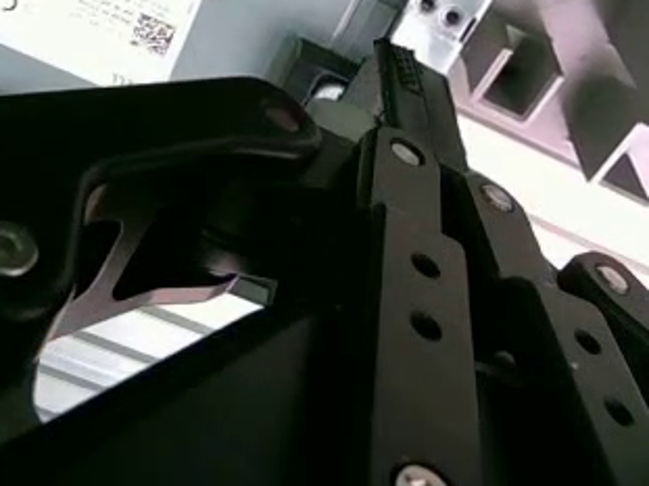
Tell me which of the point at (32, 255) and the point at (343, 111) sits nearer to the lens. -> the point at (32, 255)
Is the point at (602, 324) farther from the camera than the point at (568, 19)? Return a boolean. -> false
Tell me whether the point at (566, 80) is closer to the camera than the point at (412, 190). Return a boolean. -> false
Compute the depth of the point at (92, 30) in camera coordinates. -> 213 millimetres
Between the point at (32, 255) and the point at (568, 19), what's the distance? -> 331 millimetres
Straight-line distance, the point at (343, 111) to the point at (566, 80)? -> 275 millimetres
